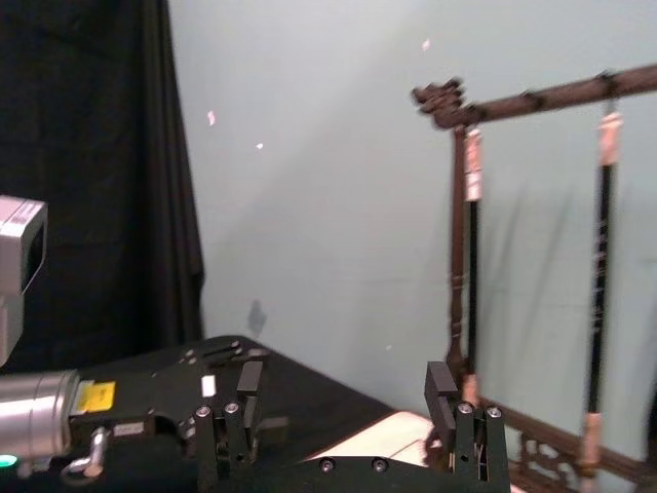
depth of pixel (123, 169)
89.5 centimetres
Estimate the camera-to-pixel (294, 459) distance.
43.3 centimetres
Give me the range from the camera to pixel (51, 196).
80.1 centimetres
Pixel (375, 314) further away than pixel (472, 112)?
Yes
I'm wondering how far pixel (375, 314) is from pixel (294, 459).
21.2 centimetres
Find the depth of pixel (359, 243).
57.3 centimetres
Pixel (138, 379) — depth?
31.3 centimetres
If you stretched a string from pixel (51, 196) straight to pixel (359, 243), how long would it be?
64.5 centimetres
